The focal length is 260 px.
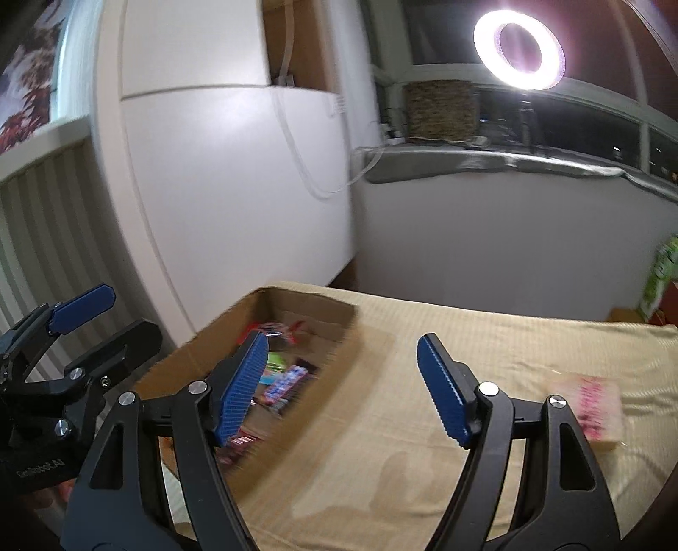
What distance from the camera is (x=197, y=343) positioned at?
0.280m

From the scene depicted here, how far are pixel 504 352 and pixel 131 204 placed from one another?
1.614ft

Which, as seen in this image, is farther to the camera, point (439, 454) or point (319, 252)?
point (319, 252)

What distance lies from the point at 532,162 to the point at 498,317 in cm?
47.8

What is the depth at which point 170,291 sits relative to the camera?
0.308 m

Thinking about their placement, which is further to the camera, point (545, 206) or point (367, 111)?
point (367, 111)

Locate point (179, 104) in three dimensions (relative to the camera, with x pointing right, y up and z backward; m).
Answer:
(-0.232, 0.236, -0.268)

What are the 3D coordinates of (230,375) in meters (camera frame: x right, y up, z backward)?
(-0.039, -0.038, -0.081)

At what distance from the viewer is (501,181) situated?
566 mm

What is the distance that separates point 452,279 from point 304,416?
0.688 meters

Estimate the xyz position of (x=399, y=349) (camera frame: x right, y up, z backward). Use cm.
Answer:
(7.2, -9.9, -30.4)

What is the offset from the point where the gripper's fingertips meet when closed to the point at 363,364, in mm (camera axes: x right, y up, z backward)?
(26, -76, -163)

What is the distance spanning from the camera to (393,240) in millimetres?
802

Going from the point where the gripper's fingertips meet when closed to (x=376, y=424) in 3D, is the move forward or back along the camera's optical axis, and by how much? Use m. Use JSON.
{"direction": "forward", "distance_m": 0.091}

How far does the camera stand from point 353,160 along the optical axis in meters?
0.738

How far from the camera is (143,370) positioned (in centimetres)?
36.0

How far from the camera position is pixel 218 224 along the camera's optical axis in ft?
1.250

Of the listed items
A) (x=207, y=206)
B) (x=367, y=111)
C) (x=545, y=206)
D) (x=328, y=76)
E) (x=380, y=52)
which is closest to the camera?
(x=207, y=206)

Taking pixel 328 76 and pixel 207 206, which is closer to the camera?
pixel 207 206

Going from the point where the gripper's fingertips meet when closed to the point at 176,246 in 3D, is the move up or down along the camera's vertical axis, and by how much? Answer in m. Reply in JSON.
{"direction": "up", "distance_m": 0.069}

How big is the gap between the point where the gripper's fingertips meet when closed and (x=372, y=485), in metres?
0.151

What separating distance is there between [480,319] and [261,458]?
0.312 m

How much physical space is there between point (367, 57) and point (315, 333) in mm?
1008

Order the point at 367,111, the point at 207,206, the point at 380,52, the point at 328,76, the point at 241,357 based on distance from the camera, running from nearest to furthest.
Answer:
the point at 241,357, the point at 207,206, the point at 328,76, the point at 367,111, the point at 380,52

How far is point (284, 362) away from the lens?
0.304 m

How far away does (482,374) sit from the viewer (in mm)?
243

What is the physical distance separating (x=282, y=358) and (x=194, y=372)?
11.8 centimetres
